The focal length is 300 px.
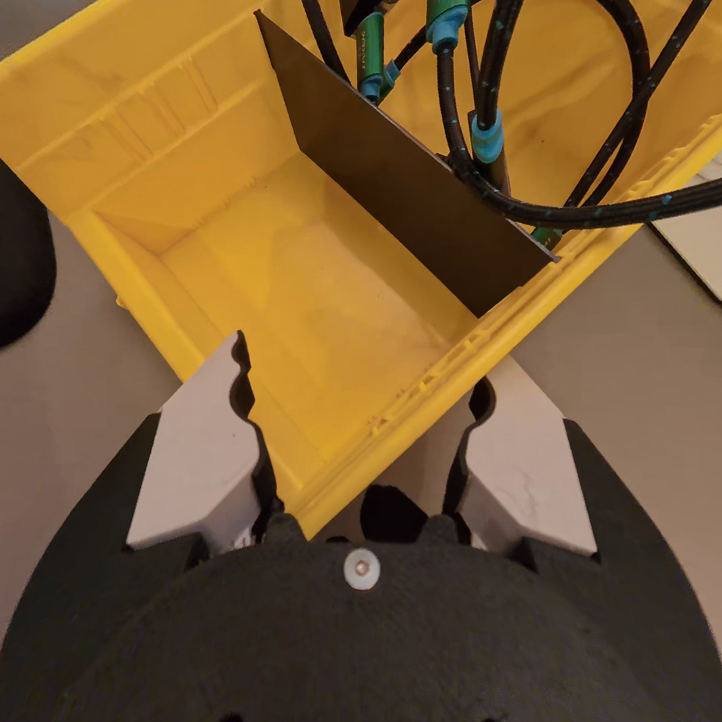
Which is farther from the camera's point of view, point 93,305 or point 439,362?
point 93,305

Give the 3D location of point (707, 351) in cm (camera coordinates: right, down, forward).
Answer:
(20.6, -0.6, 18.0)

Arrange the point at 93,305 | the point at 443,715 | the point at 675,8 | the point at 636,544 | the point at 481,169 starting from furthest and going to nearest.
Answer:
the point at 93,305 → the point at 675,8 → the point at 481,169 → the point at 636,544 → the point at 443,715

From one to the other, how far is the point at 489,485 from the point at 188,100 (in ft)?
0.735

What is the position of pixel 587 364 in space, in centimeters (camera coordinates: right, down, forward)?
(13.6, 0.2, 18.3)

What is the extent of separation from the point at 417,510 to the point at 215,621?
5.69 inches

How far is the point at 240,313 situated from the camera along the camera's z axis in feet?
0.648

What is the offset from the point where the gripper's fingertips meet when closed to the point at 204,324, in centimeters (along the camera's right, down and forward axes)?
(-9.5, -0.7, 3.0)

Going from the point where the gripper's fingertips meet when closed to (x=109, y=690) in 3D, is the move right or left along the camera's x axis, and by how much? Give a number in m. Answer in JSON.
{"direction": "left", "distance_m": 0.032}

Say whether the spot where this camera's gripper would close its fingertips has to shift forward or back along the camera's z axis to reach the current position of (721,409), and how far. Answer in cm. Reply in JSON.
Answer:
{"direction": "forward", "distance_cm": 2.0}

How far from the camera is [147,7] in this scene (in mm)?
131

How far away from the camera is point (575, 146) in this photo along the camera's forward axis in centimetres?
19.5

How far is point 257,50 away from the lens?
163 mm

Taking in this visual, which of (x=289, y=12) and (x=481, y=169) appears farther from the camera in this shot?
(x=289, y=12)

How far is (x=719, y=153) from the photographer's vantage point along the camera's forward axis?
0.647 feet

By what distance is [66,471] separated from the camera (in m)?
0.186

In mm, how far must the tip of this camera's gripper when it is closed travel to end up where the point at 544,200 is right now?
156

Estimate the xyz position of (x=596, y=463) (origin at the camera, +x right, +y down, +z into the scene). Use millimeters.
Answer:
(56, 25, 72)

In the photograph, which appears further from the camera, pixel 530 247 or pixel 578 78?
pixel 578 78

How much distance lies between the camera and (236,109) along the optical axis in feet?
0.580

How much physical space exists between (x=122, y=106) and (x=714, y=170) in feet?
1.144

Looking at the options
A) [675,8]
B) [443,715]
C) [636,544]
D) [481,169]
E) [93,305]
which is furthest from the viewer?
[93,305]

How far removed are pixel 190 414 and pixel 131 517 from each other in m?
0.029

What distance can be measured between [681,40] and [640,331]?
0.134m

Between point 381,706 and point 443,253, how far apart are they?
0.172 m

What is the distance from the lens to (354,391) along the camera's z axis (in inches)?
7.20

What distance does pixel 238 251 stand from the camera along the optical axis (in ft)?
0.677
